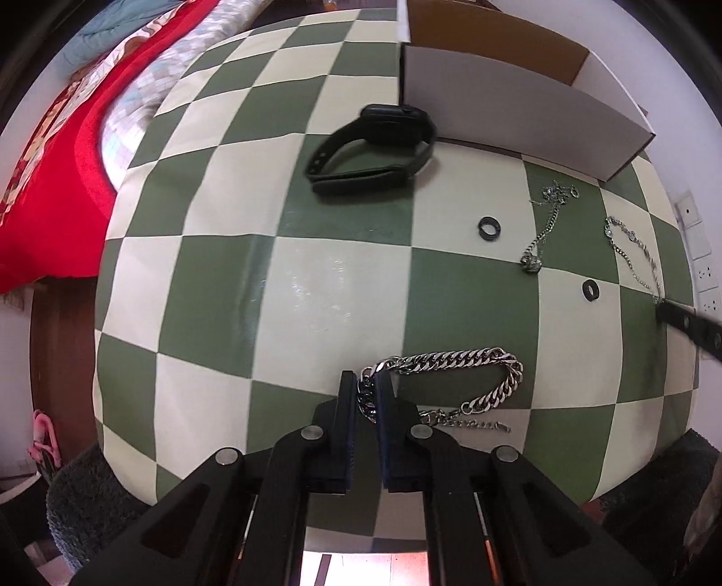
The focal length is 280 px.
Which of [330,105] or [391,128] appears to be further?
[330,105]

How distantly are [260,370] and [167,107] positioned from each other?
0.323m

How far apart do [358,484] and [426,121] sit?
20.1cm

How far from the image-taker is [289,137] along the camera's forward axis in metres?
0.165

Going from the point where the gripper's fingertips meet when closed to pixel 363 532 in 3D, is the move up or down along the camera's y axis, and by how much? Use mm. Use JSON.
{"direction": "down", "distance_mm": 92}

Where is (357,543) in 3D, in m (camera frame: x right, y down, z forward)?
(-0.003, 0.137, 0.115)

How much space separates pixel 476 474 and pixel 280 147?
0.207 meters

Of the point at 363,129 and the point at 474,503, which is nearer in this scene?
the point at 474,503

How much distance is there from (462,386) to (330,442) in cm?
8.0

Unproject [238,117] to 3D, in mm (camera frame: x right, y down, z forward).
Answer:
(-104, -157, 176)

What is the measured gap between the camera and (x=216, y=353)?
0.463 feet

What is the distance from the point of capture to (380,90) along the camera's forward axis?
0.169m

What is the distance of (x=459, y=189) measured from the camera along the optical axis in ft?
0.487

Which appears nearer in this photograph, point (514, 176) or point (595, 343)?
point (595, 343)

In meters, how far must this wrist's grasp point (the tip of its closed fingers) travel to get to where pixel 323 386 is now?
0.021

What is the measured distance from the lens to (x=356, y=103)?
0.549 feet

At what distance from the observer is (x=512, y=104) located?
0.111 m

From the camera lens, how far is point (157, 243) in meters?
0.159

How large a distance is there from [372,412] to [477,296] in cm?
8.0

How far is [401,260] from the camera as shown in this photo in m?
0.143

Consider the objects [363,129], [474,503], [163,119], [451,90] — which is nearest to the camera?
[474,503]

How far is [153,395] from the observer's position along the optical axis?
0.139m

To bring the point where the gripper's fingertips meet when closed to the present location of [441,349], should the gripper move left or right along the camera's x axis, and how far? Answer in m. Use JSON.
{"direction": "right", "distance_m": 0.039}

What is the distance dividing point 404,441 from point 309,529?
0.107 m

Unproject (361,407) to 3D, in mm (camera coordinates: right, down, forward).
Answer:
(-1, 49, 127)

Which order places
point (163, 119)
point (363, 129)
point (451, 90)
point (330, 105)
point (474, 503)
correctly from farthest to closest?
point (163, 119), point (330, 105), point (363, 129), point (451, 90), point (474, 503)

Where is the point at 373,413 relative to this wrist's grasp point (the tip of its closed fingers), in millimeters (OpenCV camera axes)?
(5, 17, -5)
